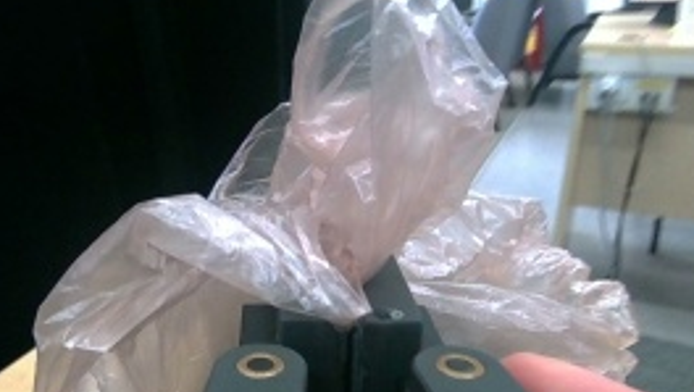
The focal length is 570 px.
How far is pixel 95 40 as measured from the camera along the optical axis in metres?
1.319

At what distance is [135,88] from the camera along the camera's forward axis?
1441 mm

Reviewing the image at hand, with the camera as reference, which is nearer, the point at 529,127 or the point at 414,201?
the point at 414,201

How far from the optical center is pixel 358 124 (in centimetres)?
11.2

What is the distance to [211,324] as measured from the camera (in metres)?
0.104

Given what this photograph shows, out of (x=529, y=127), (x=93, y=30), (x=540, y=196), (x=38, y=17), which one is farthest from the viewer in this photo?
(x=529, y=127)

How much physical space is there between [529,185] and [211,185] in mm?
1484

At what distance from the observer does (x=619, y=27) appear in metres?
1.573

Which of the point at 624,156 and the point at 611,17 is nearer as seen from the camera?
the point at 624,156

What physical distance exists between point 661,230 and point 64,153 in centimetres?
189.4

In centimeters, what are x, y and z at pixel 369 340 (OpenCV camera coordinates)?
(0.3, 2.1, 8.1)

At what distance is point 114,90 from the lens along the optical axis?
1.401 m

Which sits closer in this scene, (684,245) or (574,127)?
(574,127)

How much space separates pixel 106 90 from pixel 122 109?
66 mm

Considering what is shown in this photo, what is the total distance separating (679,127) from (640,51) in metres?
0.198

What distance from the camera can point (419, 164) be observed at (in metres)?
0.116

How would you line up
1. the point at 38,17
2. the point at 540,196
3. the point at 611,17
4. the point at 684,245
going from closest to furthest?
1. the point at 38,17
2. the point at 611,17
3. the point at 684,245
4. the point at 540,196

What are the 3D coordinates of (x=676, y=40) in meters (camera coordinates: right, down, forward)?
(0.730, -0.343, 1.394)

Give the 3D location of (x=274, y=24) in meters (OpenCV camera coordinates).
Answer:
(-0.168, -0.387, 1.319)

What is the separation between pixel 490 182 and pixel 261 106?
1404 mm

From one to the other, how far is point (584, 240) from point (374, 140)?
2078mm

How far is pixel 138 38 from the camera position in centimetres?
139.4

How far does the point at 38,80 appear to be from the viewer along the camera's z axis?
119.6 centimetres
